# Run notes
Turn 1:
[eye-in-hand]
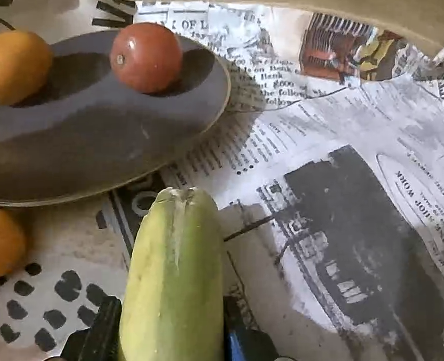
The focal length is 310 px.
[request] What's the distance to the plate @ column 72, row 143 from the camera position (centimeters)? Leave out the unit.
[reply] 16.8
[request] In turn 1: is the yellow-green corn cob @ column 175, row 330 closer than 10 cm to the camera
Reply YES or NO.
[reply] YES
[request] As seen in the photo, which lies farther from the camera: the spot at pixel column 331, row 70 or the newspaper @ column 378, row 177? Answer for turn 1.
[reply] spot at pixel column 331, row 70
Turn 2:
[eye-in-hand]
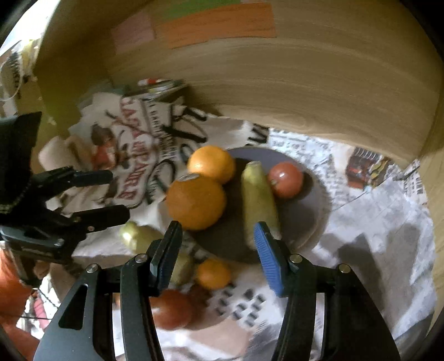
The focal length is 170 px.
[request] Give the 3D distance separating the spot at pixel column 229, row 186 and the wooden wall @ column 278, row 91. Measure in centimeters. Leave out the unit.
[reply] 17.9
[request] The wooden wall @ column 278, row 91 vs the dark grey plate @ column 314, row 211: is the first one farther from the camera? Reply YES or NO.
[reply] YES
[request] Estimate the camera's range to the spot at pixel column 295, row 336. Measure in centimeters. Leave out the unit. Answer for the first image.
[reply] 11.3
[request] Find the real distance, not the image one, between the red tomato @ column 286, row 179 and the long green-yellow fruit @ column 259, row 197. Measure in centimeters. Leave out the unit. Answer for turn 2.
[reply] 4.4
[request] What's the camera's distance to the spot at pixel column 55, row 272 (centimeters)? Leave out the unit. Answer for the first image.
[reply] 12.1
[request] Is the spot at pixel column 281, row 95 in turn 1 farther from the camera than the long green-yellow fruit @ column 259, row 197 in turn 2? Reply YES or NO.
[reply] YES
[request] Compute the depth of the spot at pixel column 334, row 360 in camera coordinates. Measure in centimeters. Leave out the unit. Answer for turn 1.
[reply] 10.6
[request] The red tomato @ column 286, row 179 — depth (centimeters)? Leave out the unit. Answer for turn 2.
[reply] 19.8
